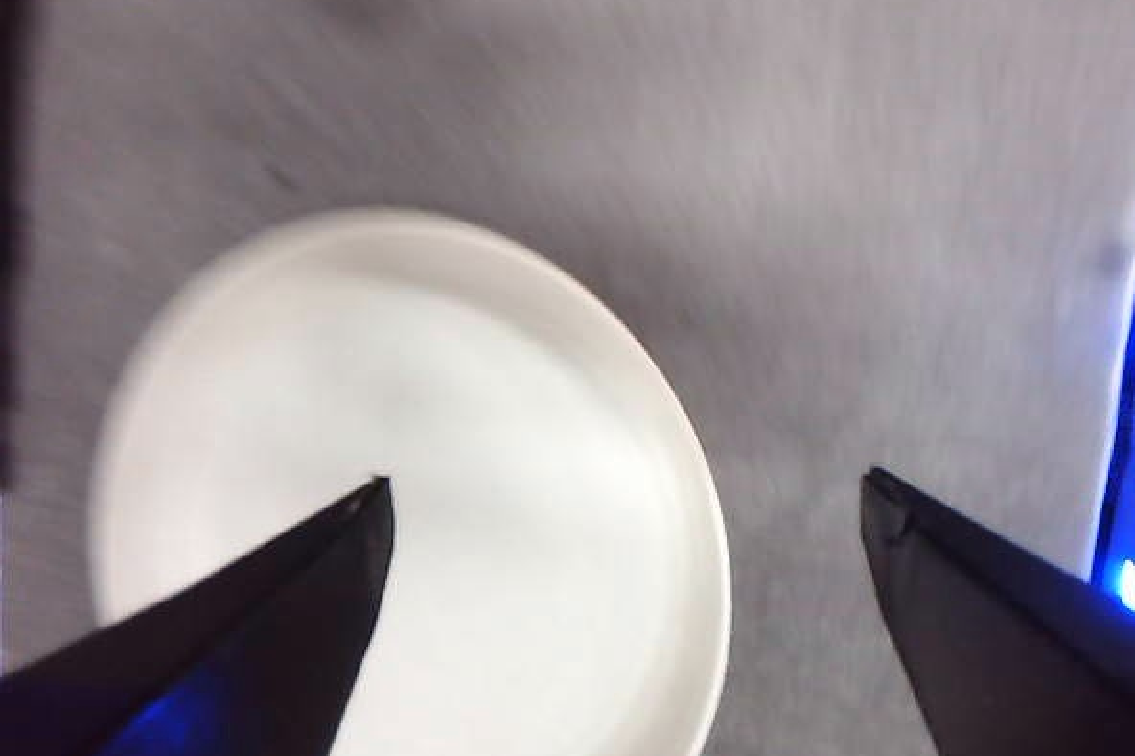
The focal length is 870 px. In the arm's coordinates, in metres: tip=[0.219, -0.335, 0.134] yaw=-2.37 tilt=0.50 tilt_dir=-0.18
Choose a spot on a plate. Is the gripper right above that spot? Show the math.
Plate: pixel (359, 344)
Where the gripper would land: (757, 439)
Offset right in the image ≈ -0.121 m
Offset up in the image ≈ 0.029 m
Image right, in the arm's axes = (cos(yaw), sin(yaw)) = (cos(-2.37), sin(-2.37)) = (-0.717, -0.697)
Image up, in the arm's axes = (-sin(yaw), cos(yaw)) = (0.697, -0.717)
Move = offset right × image right + offset up × image up = -0.121 × (-0.717, -0.697) + 0.029 × (0.697, -0.717) = (0.107, 0.064) m
Goal = tip + move = (0.219, -0.335) + (0.107, 0.064) = (0.326, -0.271) m
Length of the move = √(0.107² + 0.064²) = 0.125 m
Lined up (within 0.02 m)? 0.125 ≥ 0.02, so no
